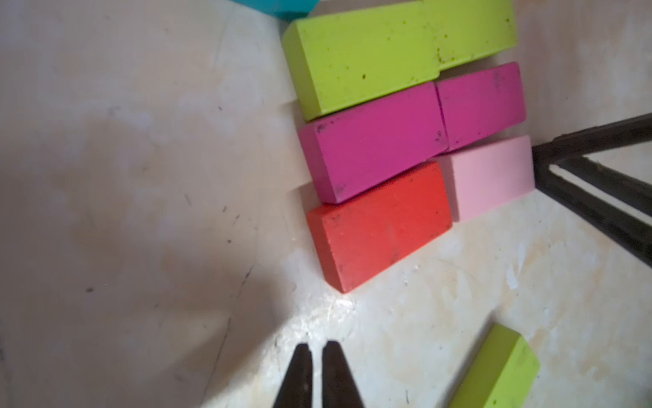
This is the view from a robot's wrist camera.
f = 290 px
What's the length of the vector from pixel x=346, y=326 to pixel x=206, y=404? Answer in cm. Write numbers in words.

Six centimetres

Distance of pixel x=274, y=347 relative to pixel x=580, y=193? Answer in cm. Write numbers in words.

Sixteen centimetres

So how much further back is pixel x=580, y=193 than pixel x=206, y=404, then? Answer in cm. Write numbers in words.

Four centimetres

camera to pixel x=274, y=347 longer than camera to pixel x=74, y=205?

Yes

